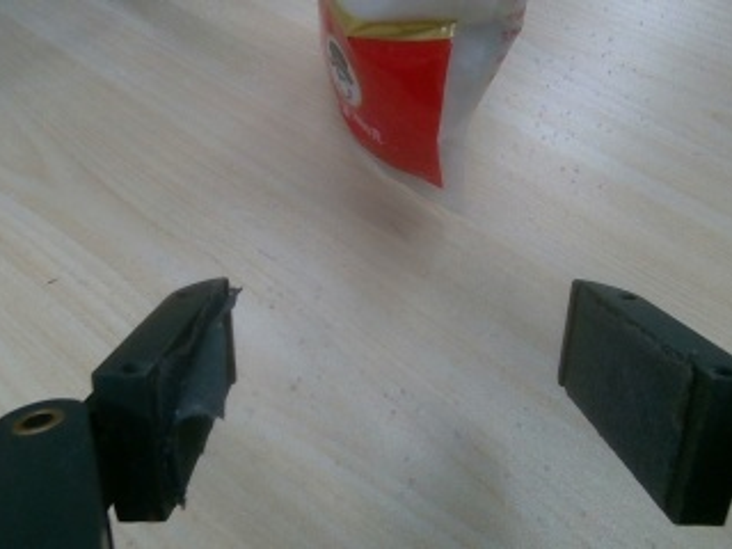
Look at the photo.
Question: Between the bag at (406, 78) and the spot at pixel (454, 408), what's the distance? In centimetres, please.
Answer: 8.9 centimetres

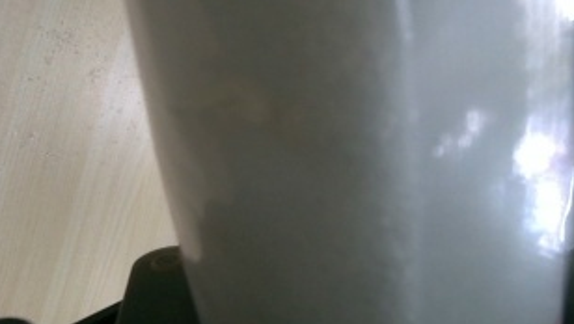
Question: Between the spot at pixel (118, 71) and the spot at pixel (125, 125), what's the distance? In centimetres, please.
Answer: 3.6 centimetres

